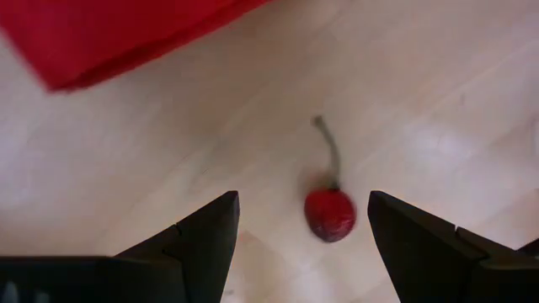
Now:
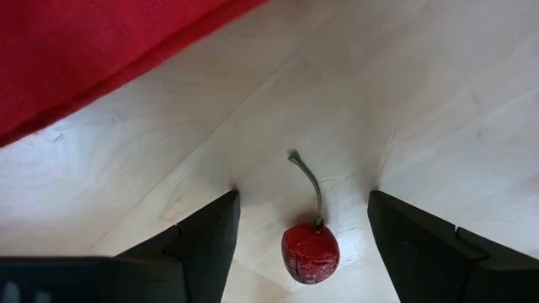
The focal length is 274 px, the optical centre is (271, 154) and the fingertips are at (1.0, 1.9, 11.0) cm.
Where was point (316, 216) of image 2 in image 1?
[334, 179]
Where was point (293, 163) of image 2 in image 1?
[315, 129]
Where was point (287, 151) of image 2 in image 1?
[311, 116]
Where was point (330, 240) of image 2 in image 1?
[347, 200]
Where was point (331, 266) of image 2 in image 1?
[350, 221]
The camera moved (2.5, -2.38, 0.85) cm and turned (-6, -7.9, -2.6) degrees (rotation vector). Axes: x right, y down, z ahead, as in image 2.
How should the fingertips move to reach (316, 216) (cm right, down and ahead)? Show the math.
In image 1: (334, 179)
Lens distortion: small
With the camera's turn undone = (334, 179) rotated by (6, 7.9, 2.6) degrees = (374, 154)
Shift in y = 154 − 216 = -62 px
Pixels from centre = 154 − 154 = 0 px
Depth = (focal length × move down − pixels from centre × move ahead) / shift = (274 × (-2.38) − 0 × 0.85) / (-62) = (-652.12 − 0) / (-62) = -652.12 / (-62) = 10.5 cm
Right of the camera = (x − centre x) × depth / focal length = (316 − 271) × 10.5 / 274 = 1.7 cm
Down from the camera = (y − centre y) × depth / focal length = (216 − 154) × 10.5 / 274 = 2.4 cm
From the fingertips = (right, down, depth) − fingertips = (1.7, 2.4, 10.5) − (1.0, 1.9, 11.0) = (0.7, 0.5, -0.5) cm
Is that point where the fingertips would close? yes
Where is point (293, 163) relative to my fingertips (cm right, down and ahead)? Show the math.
In image 1: (315, 129)
Lens distortion: small
With the camera's turn undone = (315, 129) rotated by (6, 7.9, 2.6) degrees = (358, 101)
Shift in x = 358 − 293 = 65 px
Pixels from centre = 358 − 271 = 87 px
Depth = (focal length × move right − pixels from centre × move ahead) / shift = (274 × 2.5 − 87 × 0.85) / 65 = (685 − 73.95) / 65 = 611.05 / 65 = 9.4 cm
Right of the camera = (x − centre x) × depth / focal length = (293 − 271) × 9.4 / 274 = 0.8 cm
Down from the camera = (y − centre y) × depth / focal length = (163 − 154) × 9.4 / 274 = 0.3 cm
From the fingertips = (right, down, depth) − fingertips = (0.8, 0.3, 9.4) − (1.0, 1.9, 11.0) = (-0.2, -1.6, -1.6) cm
Is that point where the fingertips would close? no
